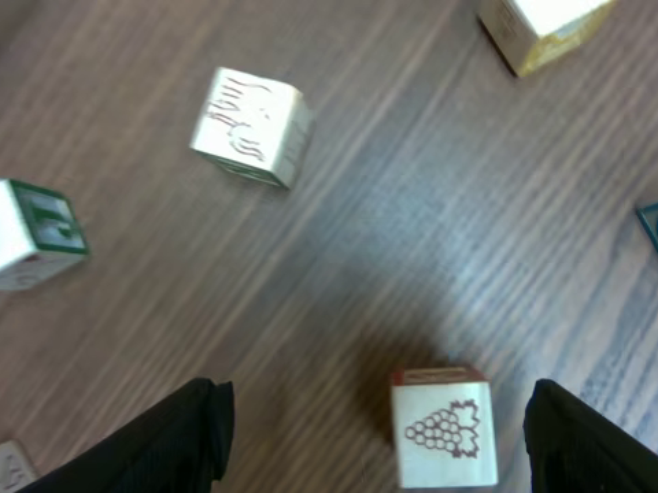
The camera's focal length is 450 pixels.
Give me the range from the camera to point (528, 141). Report lengths in cm.
16
How far away from the viewer does point (273, 266) sit? Report lengths in cm.
18
What distance is there between point (590, 278) and point (528, 141)? Report lengths in cm.
6
Check: point (569, 110) nearer than 30 centimeters to camera? (yes/no)
Yes.
